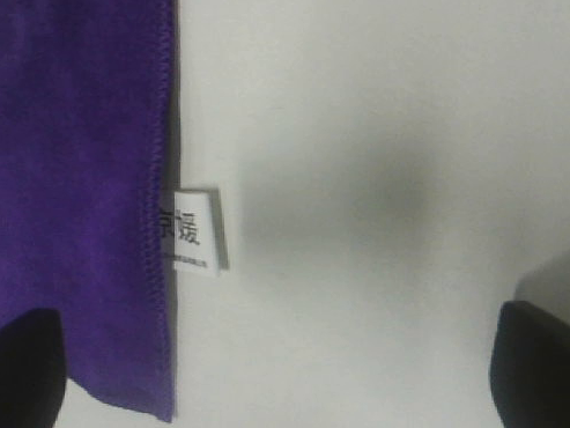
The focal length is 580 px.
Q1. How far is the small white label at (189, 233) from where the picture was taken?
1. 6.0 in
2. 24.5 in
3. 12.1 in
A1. 1

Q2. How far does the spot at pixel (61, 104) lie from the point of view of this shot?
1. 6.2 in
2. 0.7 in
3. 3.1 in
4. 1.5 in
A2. 1

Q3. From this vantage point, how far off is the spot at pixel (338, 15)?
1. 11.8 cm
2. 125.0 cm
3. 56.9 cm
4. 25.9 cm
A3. 1

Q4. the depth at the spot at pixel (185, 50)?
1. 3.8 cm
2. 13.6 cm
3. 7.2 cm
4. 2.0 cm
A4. 2

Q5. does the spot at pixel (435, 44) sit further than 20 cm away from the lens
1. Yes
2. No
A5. 2

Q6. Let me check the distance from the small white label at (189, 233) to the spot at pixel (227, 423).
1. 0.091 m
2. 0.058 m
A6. 2

